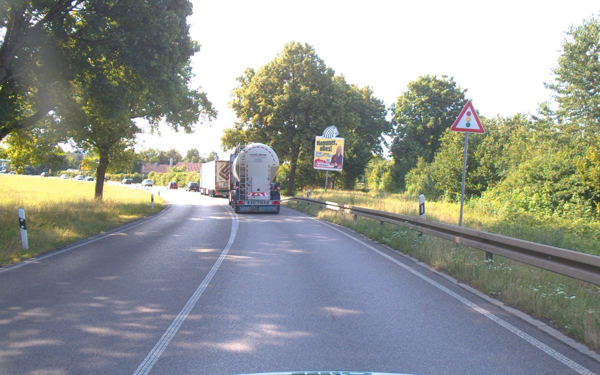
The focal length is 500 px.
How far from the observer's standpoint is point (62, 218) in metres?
19.6

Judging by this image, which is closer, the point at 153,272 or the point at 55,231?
the point at 153,272

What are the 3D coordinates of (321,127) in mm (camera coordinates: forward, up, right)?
(45256, 4869, 1466)

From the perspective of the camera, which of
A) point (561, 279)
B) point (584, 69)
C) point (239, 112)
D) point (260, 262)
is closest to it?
point (561, 279)

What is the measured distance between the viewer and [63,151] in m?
37.8

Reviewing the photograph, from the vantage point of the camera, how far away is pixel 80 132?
28.7 m

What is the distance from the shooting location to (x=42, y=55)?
15786 mm

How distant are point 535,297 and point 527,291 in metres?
0.29

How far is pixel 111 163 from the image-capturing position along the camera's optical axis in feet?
120

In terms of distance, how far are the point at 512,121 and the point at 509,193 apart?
14.2 meters

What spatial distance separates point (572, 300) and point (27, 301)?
712 cm

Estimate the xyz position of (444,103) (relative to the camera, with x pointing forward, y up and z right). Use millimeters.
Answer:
(67350, 10271, 18665)

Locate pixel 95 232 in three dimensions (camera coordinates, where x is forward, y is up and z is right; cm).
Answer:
(1638, -150, -679)

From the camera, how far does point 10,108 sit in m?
16.6

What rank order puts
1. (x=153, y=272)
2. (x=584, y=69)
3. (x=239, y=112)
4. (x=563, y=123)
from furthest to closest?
(x=239, y=112), (x=563, y=123), (x=584, y=69), (x=153, y=272)

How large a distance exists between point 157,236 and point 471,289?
10468 mm

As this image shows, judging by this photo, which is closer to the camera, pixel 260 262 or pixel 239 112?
pixel 260 262

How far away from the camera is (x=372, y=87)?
7615cm

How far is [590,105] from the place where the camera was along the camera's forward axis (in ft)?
68.1

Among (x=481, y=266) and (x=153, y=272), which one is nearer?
(x=481, y=266)

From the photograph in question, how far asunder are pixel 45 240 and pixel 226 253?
594cm

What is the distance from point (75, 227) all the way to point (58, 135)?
1569cm

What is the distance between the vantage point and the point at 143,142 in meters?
39.1
